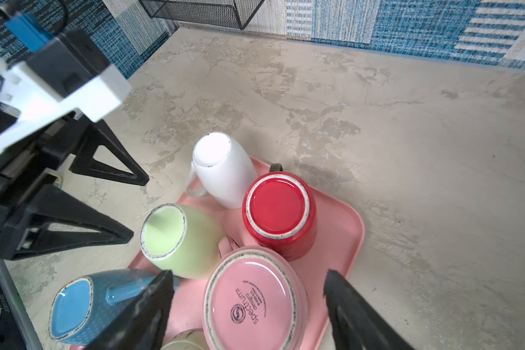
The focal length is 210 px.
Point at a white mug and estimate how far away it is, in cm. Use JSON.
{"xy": [223, 167], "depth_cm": 25.3}
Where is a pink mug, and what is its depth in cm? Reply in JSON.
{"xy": [255, 297], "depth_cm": 16.5}
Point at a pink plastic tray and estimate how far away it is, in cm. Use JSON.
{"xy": [332, 253], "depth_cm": 26.6}
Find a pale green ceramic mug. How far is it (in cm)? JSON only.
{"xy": [182, 235], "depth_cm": 21.9}
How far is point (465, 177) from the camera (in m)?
0.271
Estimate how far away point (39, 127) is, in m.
0.138
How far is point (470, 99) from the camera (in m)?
0.320
